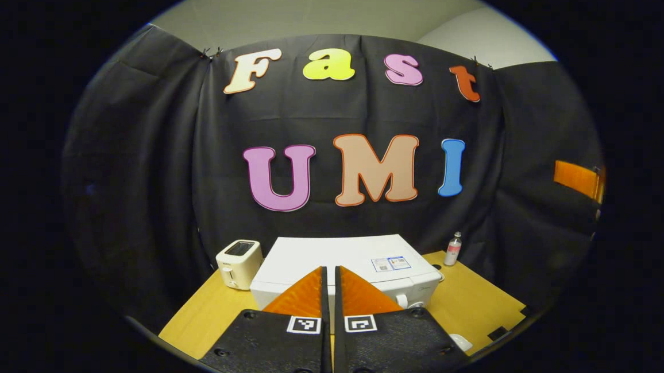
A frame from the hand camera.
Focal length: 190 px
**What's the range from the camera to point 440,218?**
70.1 centimeters

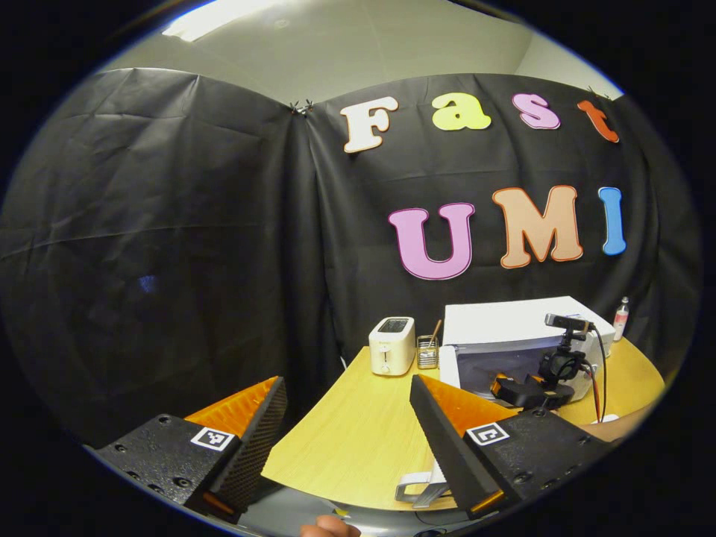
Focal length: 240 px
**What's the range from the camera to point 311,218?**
88.3 centimeters

